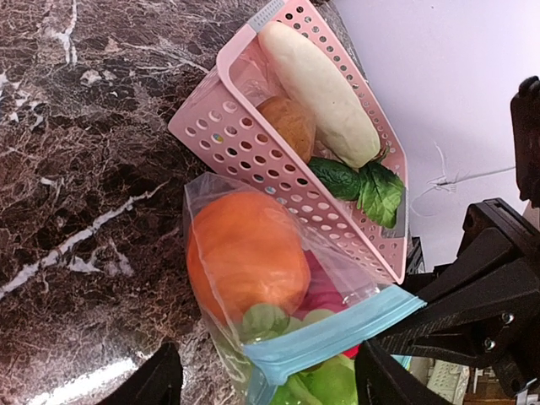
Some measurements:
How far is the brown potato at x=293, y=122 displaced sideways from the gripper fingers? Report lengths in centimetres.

Maybe 2.1 cm to the right.

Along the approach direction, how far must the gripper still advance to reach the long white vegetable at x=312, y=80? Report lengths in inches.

I'd say 9.3 in.

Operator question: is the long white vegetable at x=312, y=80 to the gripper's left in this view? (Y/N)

N

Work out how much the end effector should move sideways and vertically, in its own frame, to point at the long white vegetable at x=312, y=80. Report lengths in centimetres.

The gripper should go 4.7 cm to the right and 9.0 cm up.

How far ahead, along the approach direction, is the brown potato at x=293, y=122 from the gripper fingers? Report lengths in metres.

The brown potato at x=293, y=122 is 0.172 m ahead.

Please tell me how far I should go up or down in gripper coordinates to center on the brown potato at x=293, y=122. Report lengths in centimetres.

For the arm to point straight at the brown potato at x=293, y=122, its up/down shift in the end effector's frame is 5.4 cm up.

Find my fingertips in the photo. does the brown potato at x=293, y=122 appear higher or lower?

The brown potato at x=293, y=122 is higher in the photo.

